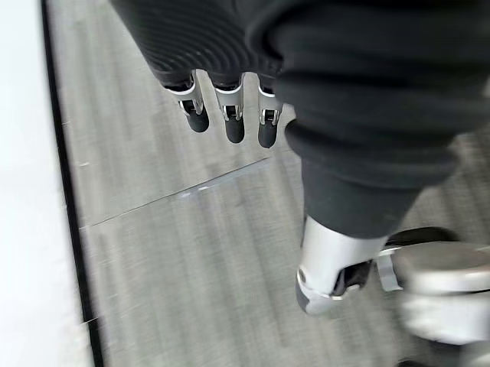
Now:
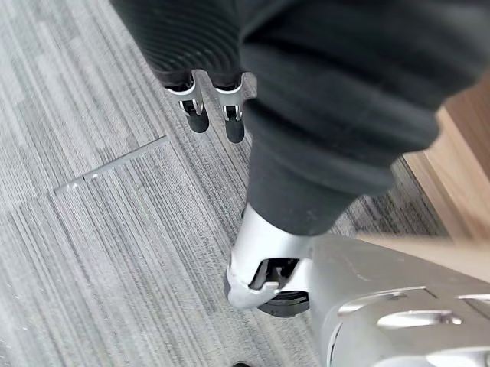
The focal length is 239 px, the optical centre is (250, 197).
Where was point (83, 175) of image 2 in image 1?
[195, 186]
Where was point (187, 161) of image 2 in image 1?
[286, 186]
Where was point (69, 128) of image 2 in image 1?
[188, 142]
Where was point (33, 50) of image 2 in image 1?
hidden
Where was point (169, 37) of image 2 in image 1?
on the gripper
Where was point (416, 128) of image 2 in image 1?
on the gripper
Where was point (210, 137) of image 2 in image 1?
hidden
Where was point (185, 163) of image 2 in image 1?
[285, 187]
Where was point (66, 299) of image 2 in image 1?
[170, 289]
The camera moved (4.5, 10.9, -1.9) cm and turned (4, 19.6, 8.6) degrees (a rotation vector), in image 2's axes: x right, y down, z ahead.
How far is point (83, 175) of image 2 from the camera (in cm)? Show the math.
In image 1: (195, 186)
Lens distortion: small
Without the rotation = (195, 186) rotated by (-4, -19.6, -8.6) degrees = (98, 219)
Shift in y = 219 - 175 = 44 px
Pixels from centre = 219 - 197 = 22 px
Depth = (focal length * move down - pixels from centre * move ahead) / shift = (239 * 10.9 - 22 * (-1.9)) / 44 = (2605.1 - (-41.8)) / 44 = 2646.9 / 44 = 60.2 cm
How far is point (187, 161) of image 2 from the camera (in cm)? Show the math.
In image 1: (286, 186)
Lens distortion: small
Without the rotation = (286, 186) rotated by (-4, -19.6, -8.6) degrees = (203, 204)
Shift in y = 204 - 161 = 43 px
Pixels from centre = 204 - 197 = 7 px
Depth = (focal length * move down - pixels from centre * move ahead) / shift = (239 * 10.9 - 7 * (-1.9)) / 43 = (2605.1 - (-13.3)) / 43 = 2618.4 / 43 = 60.9 cm
